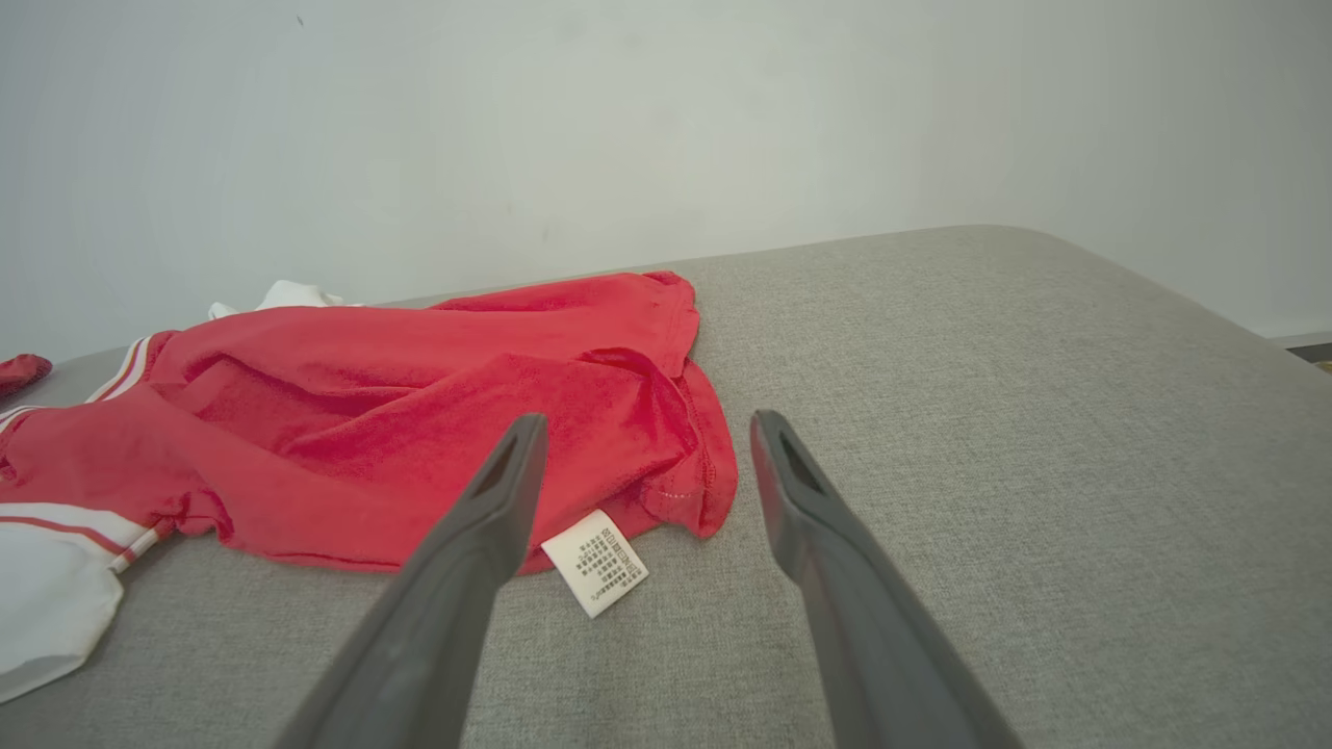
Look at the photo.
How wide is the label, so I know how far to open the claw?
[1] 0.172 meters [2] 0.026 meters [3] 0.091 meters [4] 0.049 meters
[2]
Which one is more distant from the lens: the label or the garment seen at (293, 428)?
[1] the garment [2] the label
[1]
